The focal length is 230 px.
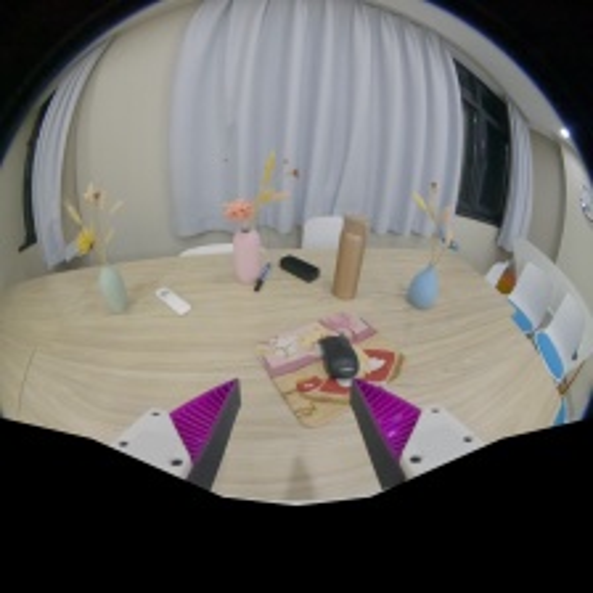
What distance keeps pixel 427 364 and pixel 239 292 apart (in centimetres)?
48.7

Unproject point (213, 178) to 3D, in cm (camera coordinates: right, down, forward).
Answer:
(-39.3, -54.9, 93.9)

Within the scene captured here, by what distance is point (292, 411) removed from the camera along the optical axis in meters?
0.338

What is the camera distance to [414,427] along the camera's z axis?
0.277 feet

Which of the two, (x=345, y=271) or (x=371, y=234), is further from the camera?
(x=371, y=234)

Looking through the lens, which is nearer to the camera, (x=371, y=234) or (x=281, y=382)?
(x=281, y=382)

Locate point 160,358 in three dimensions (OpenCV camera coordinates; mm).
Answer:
(-273, 126, 393)

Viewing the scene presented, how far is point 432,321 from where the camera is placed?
0.536 metres

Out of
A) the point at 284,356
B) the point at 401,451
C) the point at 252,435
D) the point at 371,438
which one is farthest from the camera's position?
the point at 284,356

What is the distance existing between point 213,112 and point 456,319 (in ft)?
4.063

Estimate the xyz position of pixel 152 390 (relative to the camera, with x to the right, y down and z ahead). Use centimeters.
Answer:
(-26.1, 17.1, 33.1)

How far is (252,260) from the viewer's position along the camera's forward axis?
0.584 m

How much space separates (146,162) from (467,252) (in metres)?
2.347

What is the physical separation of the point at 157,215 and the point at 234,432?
113.0 cm

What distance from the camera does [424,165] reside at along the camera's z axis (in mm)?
1061

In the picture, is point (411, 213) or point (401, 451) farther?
point (411, 213)

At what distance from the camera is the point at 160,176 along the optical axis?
88.1 centimetres

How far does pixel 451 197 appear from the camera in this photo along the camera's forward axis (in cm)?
114.1

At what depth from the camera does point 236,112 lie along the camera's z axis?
0.708 metres

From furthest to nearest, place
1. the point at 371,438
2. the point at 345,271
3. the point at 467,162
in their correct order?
1. the point at 467,162
2. the point at 345,271
3. the point at 371,438

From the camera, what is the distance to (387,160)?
98.4cm

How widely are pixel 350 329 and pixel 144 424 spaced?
0.461 m

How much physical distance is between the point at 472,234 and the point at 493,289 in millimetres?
1079
